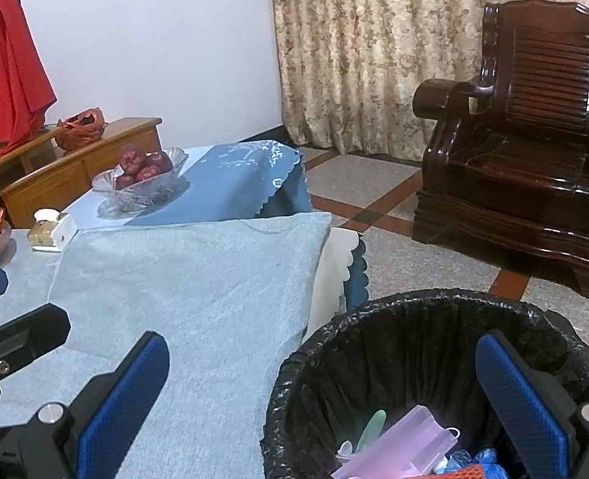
Q1. I want to know how far the point at x=226, y=103 is from the point at x=195, y=314. Use metres.
A1. ~2.14 meters.

Q2. Which has the lower depth value, the point at x=195, y=314 or the point at x=226, y=103?
A2. The point at x=195, y=314.

Q3. How far does the point at x=143, y=95 lie from the point of view of this shot? Use metres.
A3. ~1.93 meters.

Q4. So how far away from us is the point at x=78, y=124 in this picture? Use metres.
A4. ~1.42 meters.

Q5. In terms of distance to the camera, which is greater: the point at x=421, y=333 or the point at x=278, y=45?
A5. The point at x=278, y=45.

Q6. What's the as-the-crow-flies distance from the point at x=143, y=95 to the point at x=278, y=45? Use metres.
A6. ~1.09 meters.

Q7. Need depth of the point at x=380, y=136 from the camera. Use metres.
A7. ~2.27 meters.

